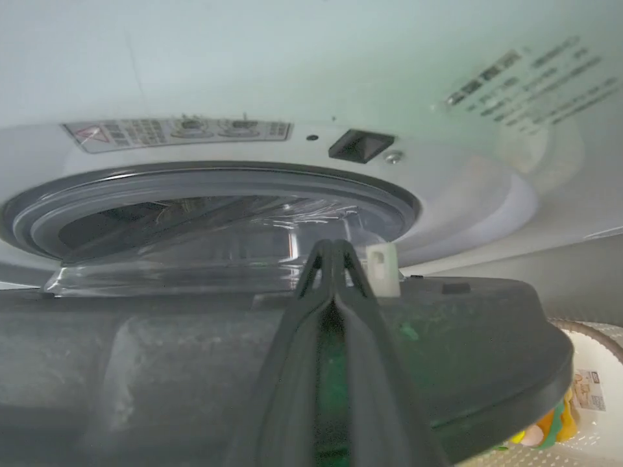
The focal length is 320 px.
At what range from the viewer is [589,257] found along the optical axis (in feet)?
1.39

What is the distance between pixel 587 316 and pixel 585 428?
16.2 cm

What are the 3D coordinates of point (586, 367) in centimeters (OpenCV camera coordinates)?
(38.9, 19.0, 42.4)

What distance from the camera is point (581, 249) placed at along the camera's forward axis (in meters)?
0.43

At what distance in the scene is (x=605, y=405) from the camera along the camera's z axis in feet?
1.32

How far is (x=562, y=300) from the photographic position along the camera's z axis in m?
0.44

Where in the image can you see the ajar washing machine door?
(106, 362)

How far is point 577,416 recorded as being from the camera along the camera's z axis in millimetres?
427

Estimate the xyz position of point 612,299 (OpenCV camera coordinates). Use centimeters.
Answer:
(40.2, 8.8, 39.8)

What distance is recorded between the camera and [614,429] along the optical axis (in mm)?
390

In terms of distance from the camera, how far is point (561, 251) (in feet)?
1.48

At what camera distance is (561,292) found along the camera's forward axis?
1.463 feet
